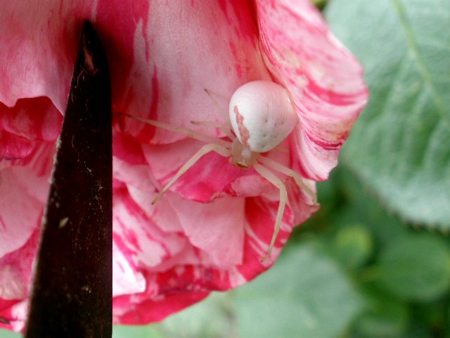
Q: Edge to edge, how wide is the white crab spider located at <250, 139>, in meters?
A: 0.017 meters
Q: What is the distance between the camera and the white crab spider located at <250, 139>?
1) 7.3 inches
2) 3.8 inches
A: 2)
